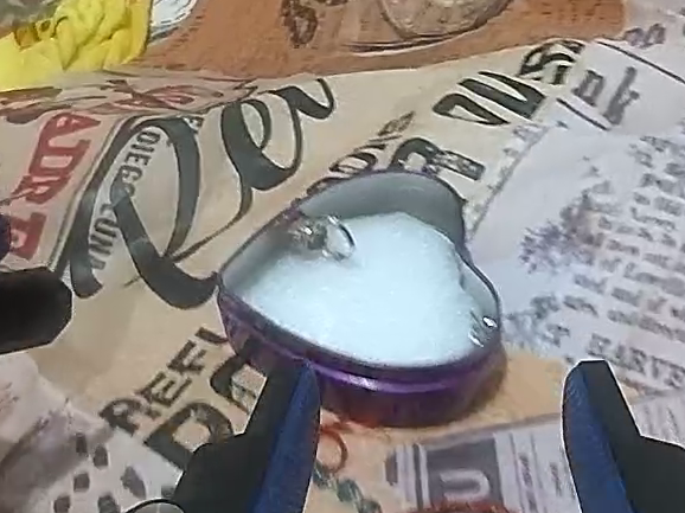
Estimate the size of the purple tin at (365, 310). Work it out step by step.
Physical size ≈ 9.3 cm
Opposite edges: (244, 357), (475, 268)
Size in the image = sqrt((475 - 244)^2 + (357 - 268)^2) = 248 px
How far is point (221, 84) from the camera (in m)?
0.547
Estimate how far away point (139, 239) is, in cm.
33.3
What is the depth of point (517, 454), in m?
0.238
